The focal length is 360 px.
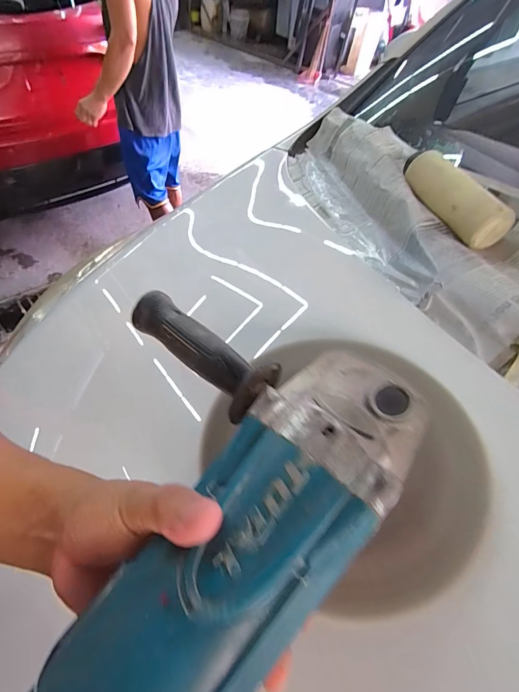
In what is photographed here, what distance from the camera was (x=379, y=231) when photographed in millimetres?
507

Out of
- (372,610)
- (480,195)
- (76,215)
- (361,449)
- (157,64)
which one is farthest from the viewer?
(76,215)

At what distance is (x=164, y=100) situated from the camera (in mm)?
1683

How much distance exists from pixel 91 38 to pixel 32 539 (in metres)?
2.427

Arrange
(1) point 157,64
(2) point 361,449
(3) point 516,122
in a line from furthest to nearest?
(1) point 157,64
(3) point 516,122
(2) point 361,449

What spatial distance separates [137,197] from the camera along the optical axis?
186.6 centimetres

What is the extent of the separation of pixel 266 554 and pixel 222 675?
0.046 meters

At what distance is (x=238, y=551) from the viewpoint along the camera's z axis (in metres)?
0.154

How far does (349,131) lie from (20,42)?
1960 mm

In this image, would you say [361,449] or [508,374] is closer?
[361,449]

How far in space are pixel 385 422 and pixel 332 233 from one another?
1.230 feet

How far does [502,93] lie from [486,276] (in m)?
1.173

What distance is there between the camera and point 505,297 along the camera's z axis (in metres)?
0.373

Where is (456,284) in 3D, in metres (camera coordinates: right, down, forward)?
(0.206, -0.064, 0.390)

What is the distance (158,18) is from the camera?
4.691 feet

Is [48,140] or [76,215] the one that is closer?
[48,140]

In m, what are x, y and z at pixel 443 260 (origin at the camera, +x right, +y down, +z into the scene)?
(0.205, -0.095, 0.414)

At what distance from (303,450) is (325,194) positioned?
0.500 meters

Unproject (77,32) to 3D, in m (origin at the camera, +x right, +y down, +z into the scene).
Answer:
(-0.913, -1.561, 1.785)

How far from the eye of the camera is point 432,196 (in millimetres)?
490

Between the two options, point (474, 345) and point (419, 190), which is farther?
point (419, 190)

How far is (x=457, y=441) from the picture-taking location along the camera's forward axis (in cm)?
30.4

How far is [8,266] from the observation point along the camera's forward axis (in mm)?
2095
